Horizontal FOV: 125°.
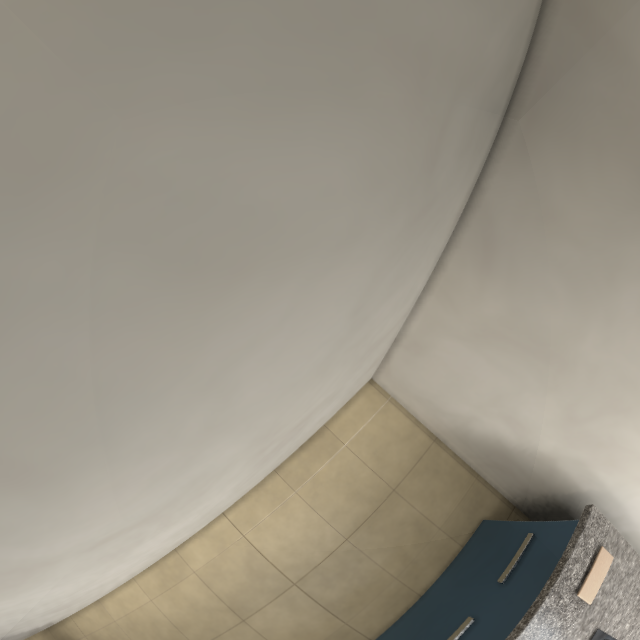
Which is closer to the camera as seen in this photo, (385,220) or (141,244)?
(141,244)

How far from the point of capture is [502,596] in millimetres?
662

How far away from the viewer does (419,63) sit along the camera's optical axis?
0.202 m

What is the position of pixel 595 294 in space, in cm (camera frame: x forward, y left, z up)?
(53.4, -72.9, 6.7)

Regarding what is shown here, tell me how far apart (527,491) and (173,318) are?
6.292 ft

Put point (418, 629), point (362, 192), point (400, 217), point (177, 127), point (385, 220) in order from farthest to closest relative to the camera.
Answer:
point (418, 629), point (400, 217), point (385, 220), point (362, 192), point (177, 127)

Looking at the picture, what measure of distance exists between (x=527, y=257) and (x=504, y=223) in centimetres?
11.5

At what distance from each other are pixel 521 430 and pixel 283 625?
161.9cm

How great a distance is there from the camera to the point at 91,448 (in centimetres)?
22.3

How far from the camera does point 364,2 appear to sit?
11.8cm

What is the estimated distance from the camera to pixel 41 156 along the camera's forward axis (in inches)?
2.93

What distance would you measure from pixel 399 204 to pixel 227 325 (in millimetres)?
294

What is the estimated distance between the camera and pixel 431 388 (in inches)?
54.93

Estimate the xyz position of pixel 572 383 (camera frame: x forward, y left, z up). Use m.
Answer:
(0.717, -0.850, -0.214)

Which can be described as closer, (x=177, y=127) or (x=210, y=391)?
(x=177, y=127)

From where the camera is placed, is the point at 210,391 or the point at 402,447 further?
the point at 402,447

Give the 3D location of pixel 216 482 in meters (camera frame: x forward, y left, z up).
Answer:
(0.721, 0.297, -0.467)

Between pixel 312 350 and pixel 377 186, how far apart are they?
0.324m

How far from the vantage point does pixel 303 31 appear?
0.390 ft

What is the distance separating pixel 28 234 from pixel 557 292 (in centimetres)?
97.5

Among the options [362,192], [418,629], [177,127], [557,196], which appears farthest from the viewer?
[418,629]

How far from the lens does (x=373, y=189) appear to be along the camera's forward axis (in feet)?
1.040

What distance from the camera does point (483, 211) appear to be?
0.689 metres
